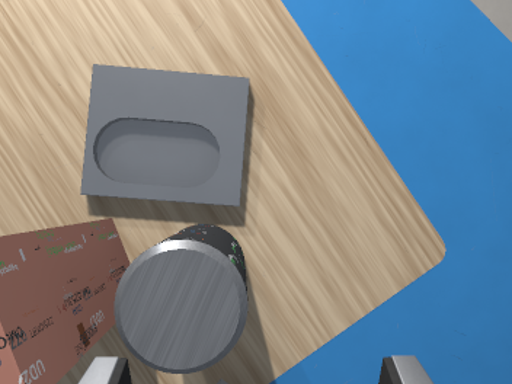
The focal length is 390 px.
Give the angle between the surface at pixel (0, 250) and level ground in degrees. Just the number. 90
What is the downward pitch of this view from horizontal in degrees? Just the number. 88
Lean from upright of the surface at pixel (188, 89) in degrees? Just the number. 90
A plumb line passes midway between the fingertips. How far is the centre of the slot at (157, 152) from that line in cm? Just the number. 11.1
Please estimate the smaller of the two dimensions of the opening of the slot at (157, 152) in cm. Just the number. 5.1
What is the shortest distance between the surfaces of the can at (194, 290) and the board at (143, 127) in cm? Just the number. 1.6
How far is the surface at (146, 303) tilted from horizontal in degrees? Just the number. 0
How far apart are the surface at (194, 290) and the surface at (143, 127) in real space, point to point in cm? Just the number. 16.6
